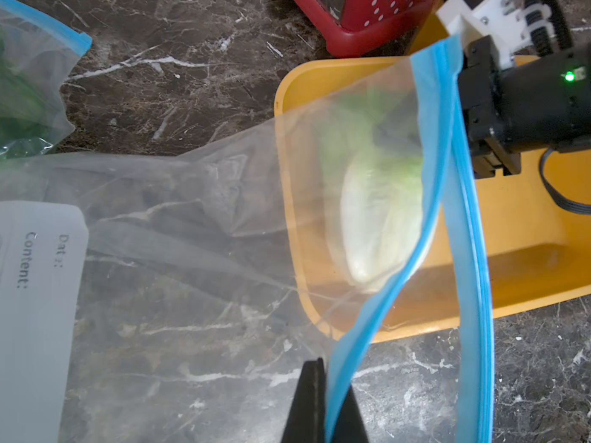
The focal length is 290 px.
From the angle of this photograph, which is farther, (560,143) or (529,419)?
(529,419)

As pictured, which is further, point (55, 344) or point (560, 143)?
point (55, 344)

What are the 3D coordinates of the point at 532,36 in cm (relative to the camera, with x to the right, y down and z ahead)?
(18.8, -13.8, 20.7)

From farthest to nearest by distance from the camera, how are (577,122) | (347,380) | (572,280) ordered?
(572,280)
(577,122)
(347,380)

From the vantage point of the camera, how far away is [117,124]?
0.32 meters

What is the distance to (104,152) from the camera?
0.32 metres

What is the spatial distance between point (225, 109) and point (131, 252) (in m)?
0.17

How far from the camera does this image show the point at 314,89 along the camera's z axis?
289 millimetres

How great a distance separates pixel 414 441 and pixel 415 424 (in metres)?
0.01

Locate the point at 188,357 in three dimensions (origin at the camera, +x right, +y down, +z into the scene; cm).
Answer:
(-9.9, 12.0, 28.5)

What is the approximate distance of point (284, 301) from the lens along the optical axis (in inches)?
11.79

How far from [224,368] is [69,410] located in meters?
0.13

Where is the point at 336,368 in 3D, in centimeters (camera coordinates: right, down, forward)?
(1.2, 4.1, 8.5)

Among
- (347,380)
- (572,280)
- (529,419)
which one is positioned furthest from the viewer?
(529,419)

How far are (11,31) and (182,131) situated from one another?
142 mm

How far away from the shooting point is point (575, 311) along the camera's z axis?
32.2cm

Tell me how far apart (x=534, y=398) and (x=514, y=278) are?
0.418 ft

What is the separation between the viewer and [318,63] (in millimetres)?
272

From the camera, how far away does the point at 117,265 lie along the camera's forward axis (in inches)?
11.64

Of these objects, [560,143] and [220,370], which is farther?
[220,370]

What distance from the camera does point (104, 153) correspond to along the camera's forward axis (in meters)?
0.31

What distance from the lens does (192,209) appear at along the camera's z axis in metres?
0.31

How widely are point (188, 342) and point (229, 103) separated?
243mm
